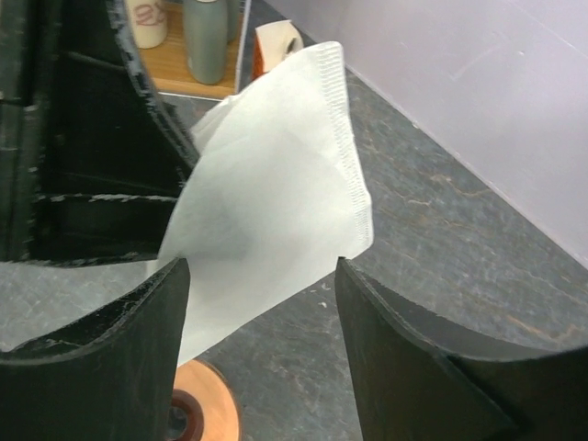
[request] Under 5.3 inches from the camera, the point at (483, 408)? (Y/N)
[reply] Y
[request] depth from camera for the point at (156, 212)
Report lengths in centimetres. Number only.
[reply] 13.2
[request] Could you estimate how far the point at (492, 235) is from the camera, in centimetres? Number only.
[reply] 64.7
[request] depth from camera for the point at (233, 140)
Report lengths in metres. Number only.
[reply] 0.133
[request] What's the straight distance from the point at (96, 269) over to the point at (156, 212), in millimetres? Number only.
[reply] 431
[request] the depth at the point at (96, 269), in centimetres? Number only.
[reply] 50.1
